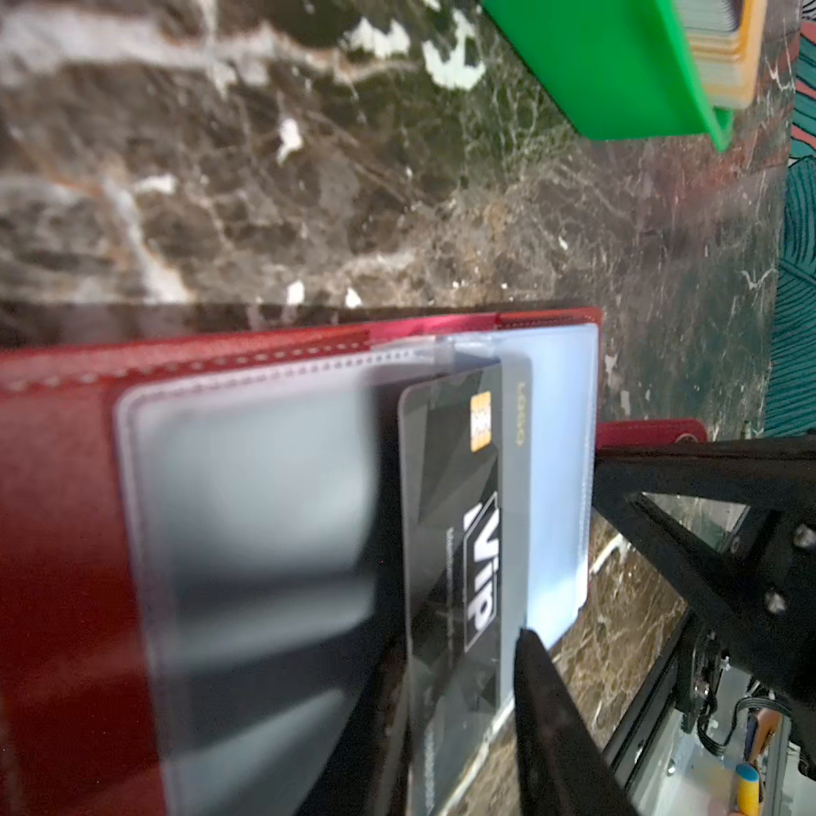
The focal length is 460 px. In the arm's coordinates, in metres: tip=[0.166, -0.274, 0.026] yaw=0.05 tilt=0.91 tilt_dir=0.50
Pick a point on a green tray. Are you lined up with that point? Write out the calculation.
Green tray: at (604, 52)
Spot straight below the gripper: (449, 656)
Error right in the image ≈ 0.044 m
Error up in the image ≈ 0.124 m
Image right, in the arm's axes = (cos(yaw), sin(yaw)) = (cos(0.05), sin(0.05)) = (0.999, 0.050)
Image up, in the arm's axes = (-sin(yaw), cos(yaw)) = (-0.050, 0.999)
Move = error right × image right + error up × image up = 0.044 × (0.999, 0.050) + 0.124 × (-0.050, 0.999) = (0.038, 0.126) m
Goal = tip + move = (0.166, -0.274) + (0.038, 0.126) = (0.204, -0.148) m
Distance to move = √(0.038² + 0.126²) = 0.132 m
Lined up (within 0.02 m)? 0.132 ≥ 0.02, so no
